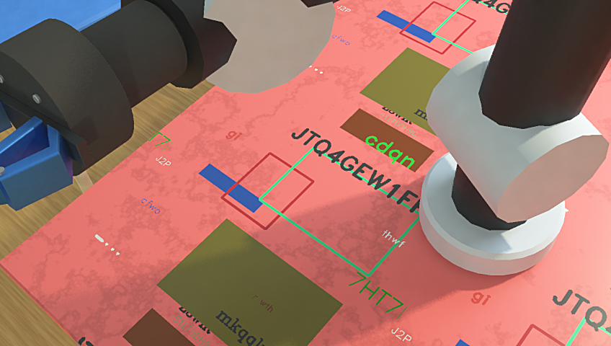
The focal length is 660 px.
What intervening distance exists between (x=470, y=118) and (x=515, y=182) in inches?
2.35

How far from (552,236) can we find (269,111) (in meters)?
0.312

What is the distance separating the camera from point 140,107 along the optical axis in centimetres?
168.2

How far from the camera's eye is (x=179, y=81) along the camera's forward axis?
423 mm

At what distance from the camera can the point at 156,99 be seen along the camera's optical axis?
5.563 feet

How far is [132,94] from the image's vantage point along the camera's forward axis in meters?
0.373

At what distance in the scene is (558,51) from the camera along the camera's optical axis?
0.413 meters

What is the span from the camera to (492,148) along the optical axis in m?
0.477

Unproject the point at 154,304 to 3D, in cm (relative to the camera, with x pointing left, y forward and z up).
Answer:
(13.2, 58.1, -11.5)

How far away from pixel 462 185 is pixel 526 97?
4.84 inches

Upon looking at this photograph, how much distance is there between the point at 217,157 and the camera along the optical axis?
675mm

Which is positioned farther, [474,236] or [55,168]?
[474,236]

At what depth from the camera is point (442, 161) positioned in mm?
613

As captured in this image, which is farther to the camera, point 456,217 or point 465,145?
point 456,217

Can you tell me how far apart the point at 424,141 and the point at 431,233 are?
0.122 m

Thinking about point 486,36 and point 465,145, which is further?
point 486,36

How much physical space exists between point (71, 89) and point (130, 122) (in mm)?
40

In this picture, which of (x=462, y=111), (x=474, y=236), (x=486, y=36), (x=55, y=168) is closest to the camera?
(x=55, y=168)

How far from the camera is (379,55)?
2.466 ft

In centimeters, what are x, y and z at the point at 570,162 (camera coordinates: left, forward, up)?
(-19.1, 47.9, 0.8)

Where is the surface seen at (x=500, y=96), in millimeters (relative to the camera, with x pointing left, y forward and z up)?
(-136, 463, 54)

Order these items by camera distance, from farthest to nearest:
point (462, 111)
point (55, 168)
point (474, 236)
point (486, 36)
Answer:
point (486, 36) > point (474, 236) > point (462, 111) > point (55, 168)

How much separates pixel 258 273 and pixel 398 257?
0.126 m
